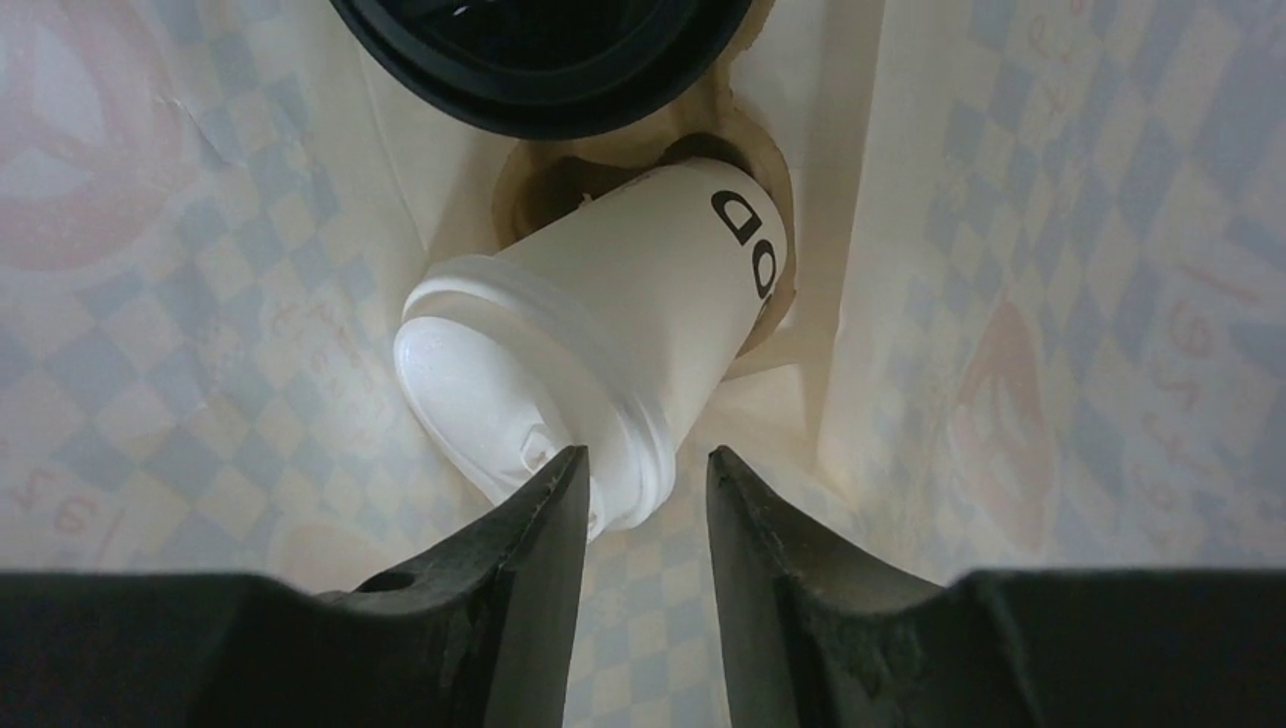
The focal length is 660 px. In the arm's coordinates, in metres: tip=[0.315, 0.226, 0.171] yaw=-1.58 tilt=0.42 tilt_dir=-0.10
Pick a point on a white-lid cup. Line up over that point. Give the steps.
White-lid cup: at (573, 334)
Going straight down, the gripper lands at: (643, 415)
Offset right in the picture: about -0.017 m
Offset up in the picture: about 0.019 m
Picture right, in the arm's axes = (cos(yaw), sin(yaw)) = (cos(-1.58), sin(-1.58)) = (-0.009, -1.000)
Picture up, in the arm's axes = (-sin(yaw), cos(yaw)) = (1.000, -0.009)
Move = offset right * picture right + offset up * picture up = -0.017 * (-0.009, -1.000) + 0.019 * (1.000, -0.009) = (0.019, 0.017) m
New position = tip + move = (0.315, 0.226) + (0.019, 0.017) = (0.334, 0.243) m
Distance to move = sqrt(0.019^2 + 0.017^2) = 0.025 m
Already lined up (within 0.02 m)? 0.025 >= 0.02, so no
